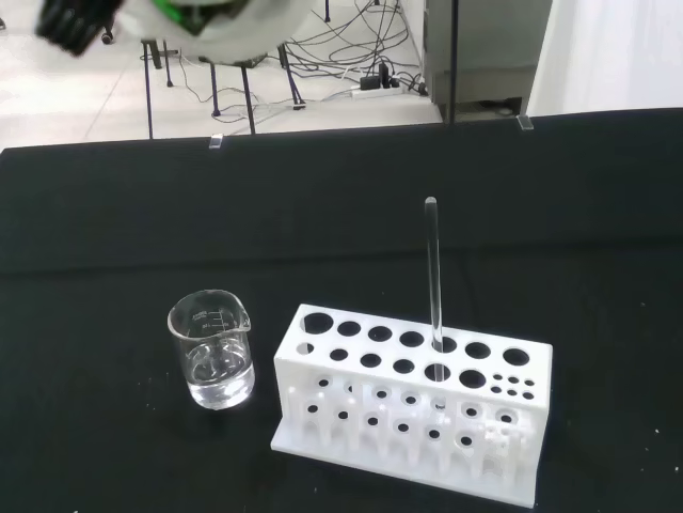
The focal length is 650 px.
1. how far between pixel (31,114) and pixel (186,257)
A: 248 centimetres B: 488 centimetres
A
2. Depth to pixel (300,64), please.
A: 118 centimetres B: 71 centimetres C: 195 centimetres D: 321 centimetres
D
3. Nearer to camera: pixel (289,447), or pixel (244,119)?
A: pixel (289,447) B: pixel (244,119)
A
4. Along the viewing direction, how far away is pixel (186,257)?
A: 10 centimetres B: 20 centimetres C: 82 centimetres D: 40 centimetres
C
